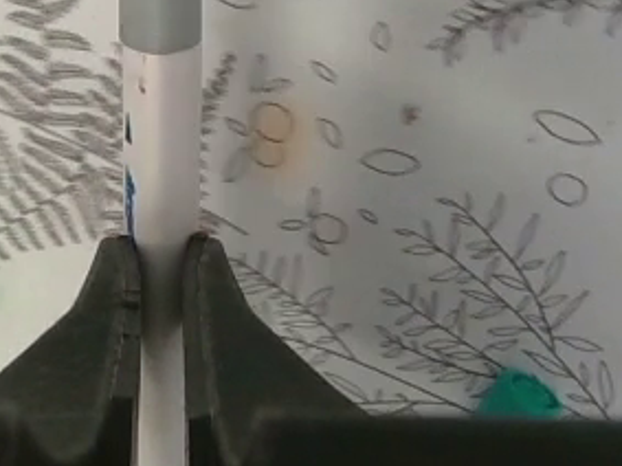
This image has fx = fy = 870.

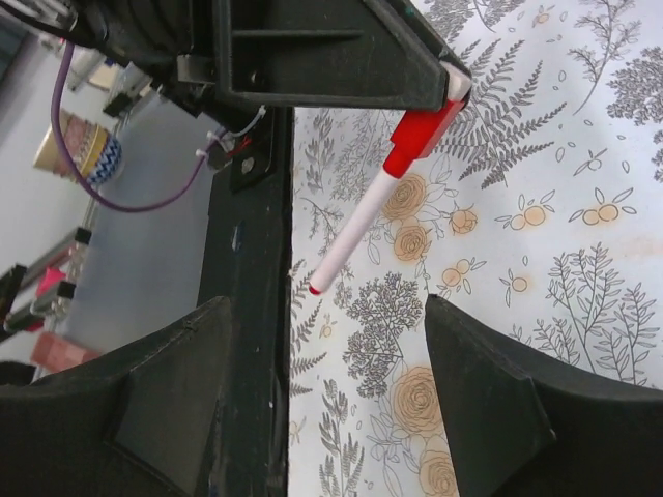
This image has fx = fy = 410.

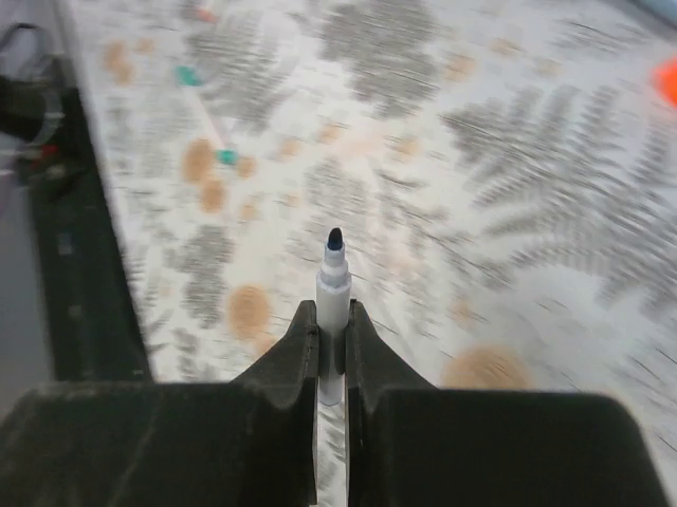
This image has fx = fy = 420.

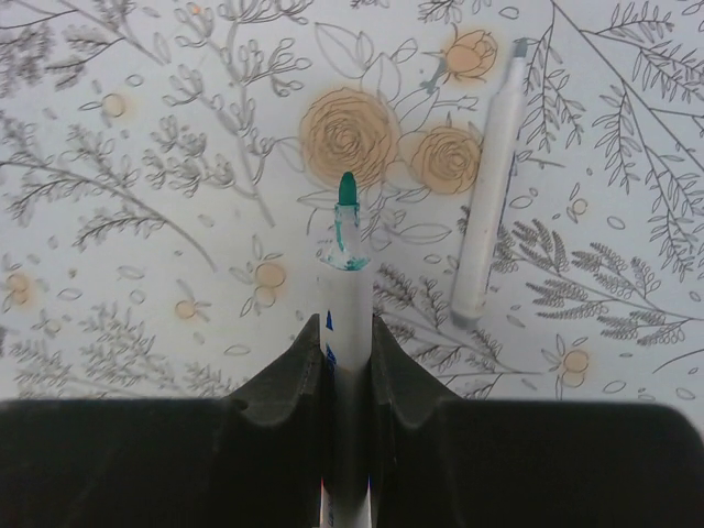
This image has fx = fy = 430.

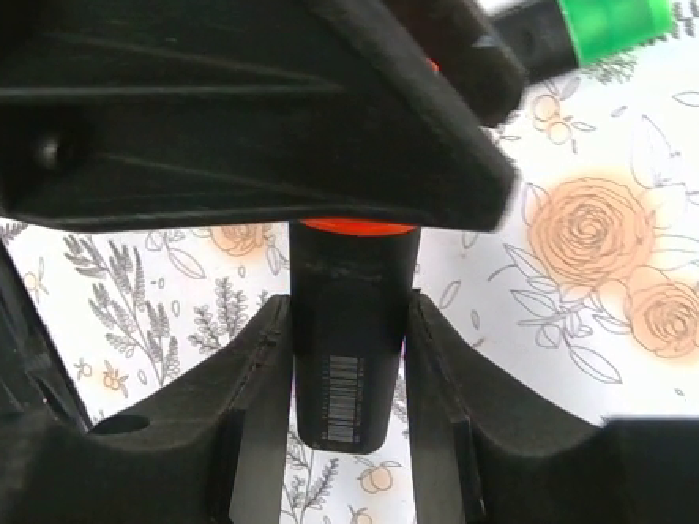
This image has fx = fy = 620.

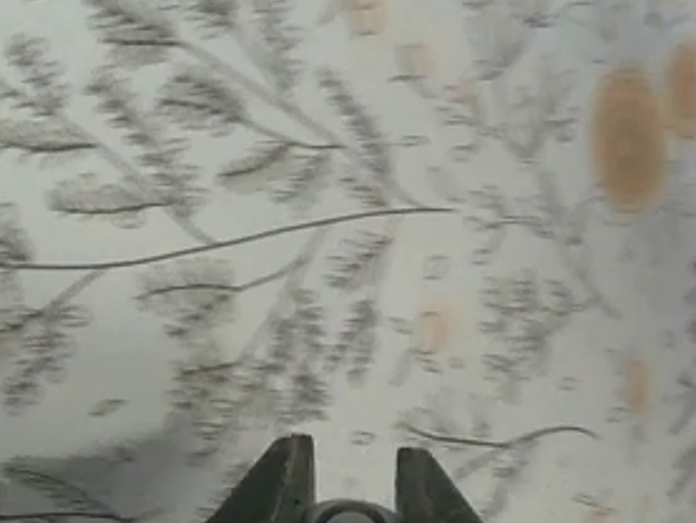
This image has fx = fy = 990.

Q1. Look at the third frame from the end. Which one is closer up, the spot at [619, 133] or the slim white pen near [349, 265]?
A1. the slim white pen near [349, 265]

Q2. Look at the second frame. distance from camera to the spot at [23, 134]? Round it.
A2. roughly 185 centimetres

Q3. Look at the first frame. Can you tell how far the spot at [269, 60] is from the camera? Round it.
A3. roughly 17 centimetres

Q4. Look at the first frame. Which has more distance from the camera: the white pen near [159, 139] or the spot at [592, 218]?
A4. the spot at [592, 218]

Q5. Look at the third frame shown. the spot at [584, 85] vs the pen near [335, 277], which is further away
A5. the spot at [584, 85]

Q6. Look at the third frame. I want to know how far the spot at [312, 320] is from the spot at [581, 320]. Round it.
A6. roughly 15 centimetres

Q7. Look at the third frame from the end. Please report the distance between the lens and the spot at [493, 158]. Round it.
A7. roughly 16 centimetres

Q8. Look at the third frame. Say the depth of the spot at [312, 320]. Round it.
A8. roughly 12 centimetres

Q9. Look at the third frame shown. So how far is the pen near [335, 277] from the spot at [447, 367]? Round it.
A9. roughly 14 centimetres

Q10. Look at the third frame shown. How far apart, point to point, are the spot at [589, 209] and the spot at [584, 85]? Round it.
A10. roughly 7 centimetres

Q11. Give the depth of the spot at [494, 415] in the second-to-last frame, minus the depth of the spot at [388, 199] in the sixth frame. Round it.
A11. -12 centimetres

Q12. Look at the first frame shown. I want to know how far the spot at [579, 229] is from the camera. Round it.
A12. roughly 17 centimetres

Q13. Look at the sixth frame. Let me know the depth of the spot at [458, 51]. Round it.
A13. roughly 21 centimetres

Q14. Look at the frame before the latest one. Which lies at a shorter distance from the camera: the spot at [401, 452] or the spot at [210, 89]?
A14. the spot at [210, 89]

